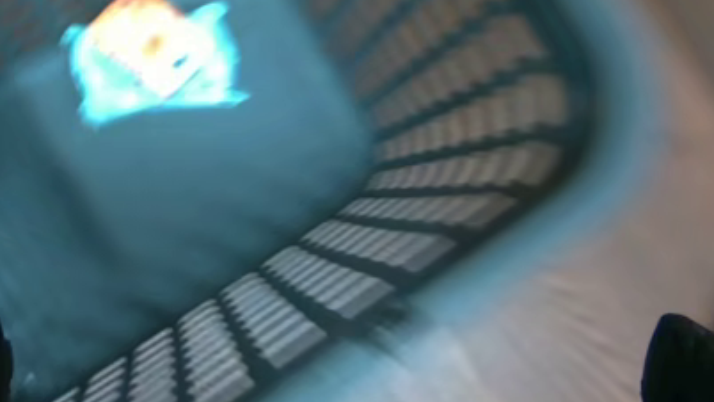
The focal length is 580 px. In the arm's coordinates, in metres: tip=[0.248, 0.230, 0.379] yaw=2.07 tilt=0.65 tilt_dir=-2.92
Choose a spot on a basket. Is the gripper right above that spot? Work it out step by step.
Basket: at (198, 251)
Going straight down, the gripper lands at: (200, 264)
Offset right in the image ~ -0.003 m
Offset up in the image ~ 0.009 m
Image right, in the arm's axes = (cos(yaw), sin(yaw)) = (cos(2.07), sin(2.07)) = (-0.479, 0.878)
Image up, in the arm's axes = (-sin(yaw), cos(yaw)) = (-0.878, -0.479)
Move = offset right * image right + offset up * image up = -0.003 * (-0.479, 0.878) + 0.009 * (-0.878, -0.479) = (-0.006, -0.007) m
Goal = tip + move = (0.248, 0.230) + (-0.006, -0.007) = (0.242, 0.223) m
Distance to move = sqrt((-0.006)**2 + (-0.007)**2) = 0.009 m
Lined up (within 0.02 m)? 0.009 < 0.02, so yes
